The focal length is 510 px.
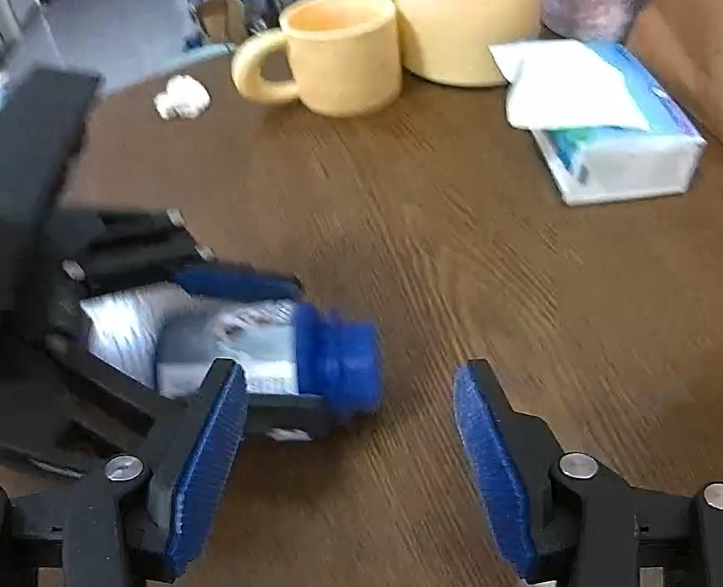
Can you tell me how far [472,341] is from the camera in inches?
10.34

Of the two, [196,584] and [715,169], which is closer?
[196,584]

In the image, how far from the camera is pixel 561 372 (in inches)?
9.65

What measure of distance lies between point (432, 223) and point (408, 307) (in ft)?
0.211

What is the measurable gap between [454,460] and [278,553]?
91 mm

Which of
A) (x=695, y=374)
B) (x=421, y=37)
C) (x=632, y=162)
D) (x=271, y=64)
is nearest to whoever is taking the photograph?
(x=695, y=374)

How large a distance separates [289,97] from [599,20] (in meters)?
0.317

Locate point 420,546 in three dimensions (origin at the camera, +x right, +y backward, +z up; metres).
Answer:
(0.026, -0.204, -0.112)

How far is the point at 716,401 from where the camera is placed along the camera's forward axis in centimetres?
22.0

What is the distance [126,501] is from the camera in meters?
0.070

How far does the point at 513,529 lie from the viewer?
73mm

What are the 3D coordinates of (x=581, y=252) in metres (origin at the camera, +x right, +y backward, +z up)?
(0.133, -0.288, 0.022)

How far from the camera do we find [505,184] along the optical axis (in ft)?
1.077

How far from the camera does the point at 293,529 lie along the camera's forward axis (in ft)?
0.699

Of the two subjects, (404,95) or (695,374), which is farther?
(404,95)

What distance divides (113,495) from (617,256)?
29.5 centimetres

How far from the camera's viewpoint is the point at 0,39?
100.73 inches

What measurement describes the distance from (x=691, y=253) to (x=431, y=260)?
0.173 m

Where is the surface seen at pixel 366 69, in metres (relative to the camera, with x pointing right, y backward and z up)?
(0.005, -0.367, 0.172)

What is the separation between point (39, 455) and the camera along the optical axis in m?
0.130

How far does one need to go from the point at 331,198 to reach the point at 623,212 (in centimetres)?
19.8

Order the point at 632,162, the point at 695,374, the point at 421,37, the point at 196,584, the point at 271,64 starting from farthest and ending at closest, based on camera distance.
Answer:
the point at 271,64
the point at 421,37
the point at 632,162
the point at 695,374
the point at 196,584

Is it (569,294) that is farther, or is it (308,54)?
(308,54)
